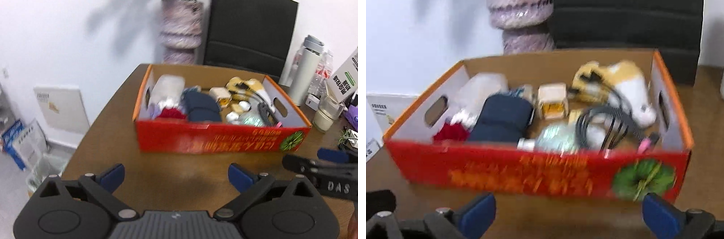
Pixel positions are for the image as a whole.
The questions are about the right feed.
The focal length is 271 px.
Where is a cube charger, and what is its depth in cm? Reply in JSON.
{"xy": [552, 100], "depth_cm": 36.0}
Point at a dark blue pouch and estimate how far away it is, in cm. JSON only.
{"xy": [499, 121], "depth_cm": 31.3}
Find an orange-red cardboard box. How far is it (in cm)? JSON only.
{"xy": [532, 172], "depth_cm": 23.9}
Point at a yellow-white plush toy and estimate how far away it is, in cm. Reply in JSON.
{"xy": [620, 84], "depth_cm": 34.5}
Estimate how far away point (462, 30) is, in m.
0.640
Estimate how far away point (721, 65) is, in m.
0.499
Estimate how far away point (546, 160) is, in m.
0.226
